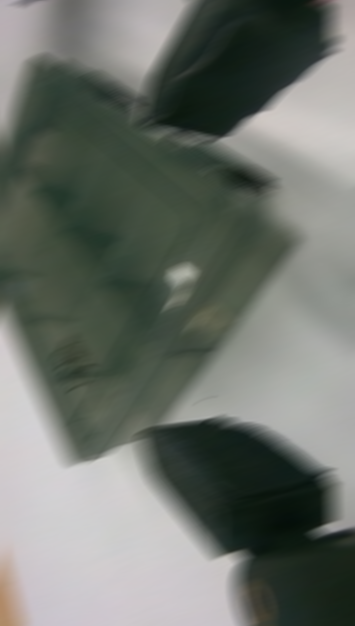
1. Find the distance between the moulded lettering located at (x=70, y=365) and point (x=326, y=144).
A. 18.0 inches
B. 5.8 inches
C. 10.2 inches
B
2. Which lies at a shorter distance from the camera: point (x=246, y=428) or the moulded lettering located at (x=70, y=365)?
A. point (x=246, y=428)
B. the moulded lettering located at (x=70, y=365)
A
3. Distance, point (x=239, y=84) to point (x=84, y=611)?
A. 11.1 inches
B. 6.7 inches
A
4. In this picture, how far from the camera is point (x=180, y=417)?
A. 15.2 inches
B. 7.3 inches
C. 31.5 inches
B
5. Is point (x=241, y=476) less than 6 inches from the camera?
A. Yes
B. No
A
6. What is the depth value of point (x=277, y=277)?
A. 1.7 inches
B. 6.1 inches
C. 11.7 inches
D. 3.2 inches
B
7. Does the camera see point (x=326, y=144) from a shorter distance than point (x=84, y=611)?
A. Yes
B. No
A
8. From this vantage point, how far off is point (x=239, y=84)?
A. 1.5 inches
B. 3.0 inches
B
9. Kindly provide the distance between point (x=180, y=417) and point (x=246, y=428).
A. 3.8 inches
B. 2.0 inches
A
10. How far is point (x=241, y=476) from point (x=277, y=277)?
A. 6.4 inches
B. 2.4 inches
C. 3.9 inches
C
